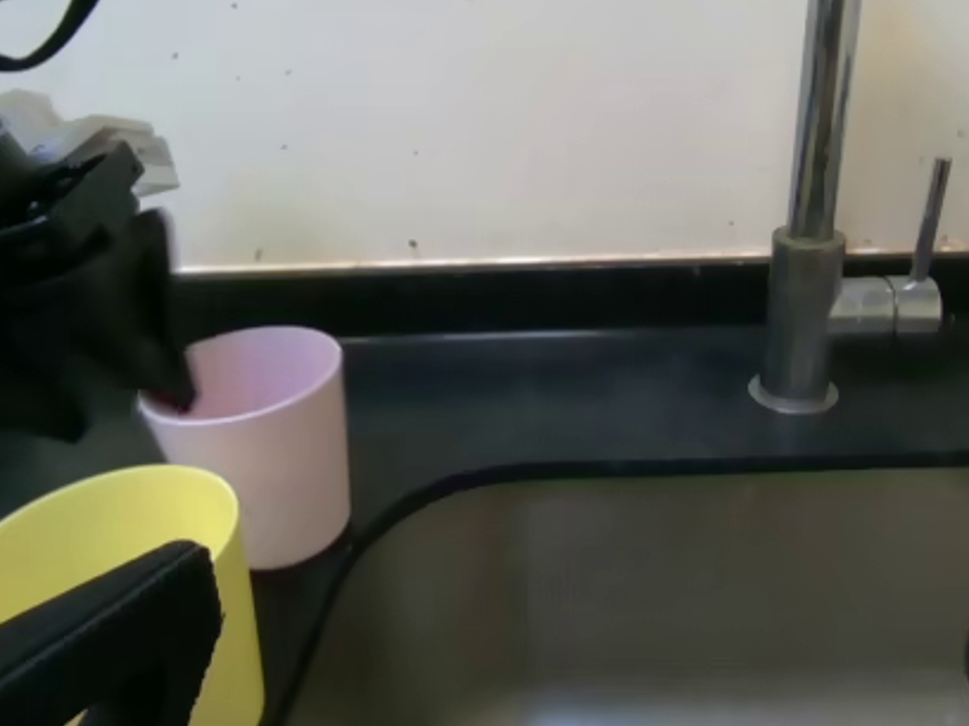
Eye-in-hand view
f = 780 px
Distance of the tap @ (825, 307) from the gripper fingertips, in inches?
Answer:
11.0 inches
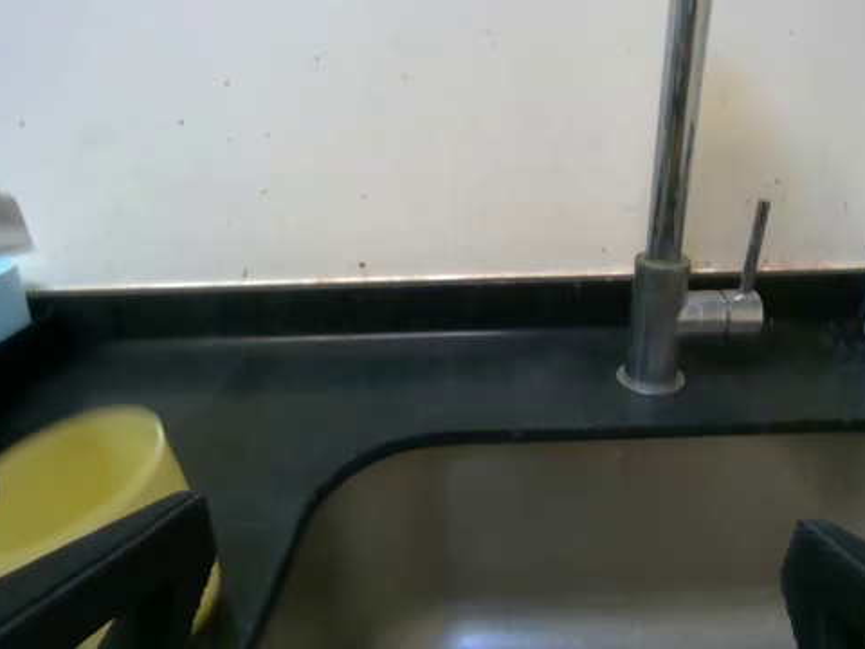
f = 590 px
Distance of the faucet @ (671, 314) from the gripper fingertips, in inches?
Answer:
11.0 inches
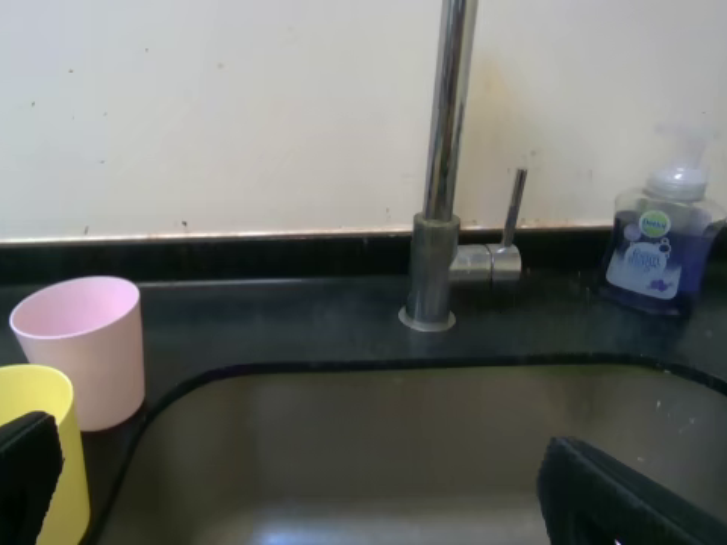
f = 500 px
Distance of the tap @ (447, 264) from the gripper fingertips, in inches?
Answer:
11.1 inches
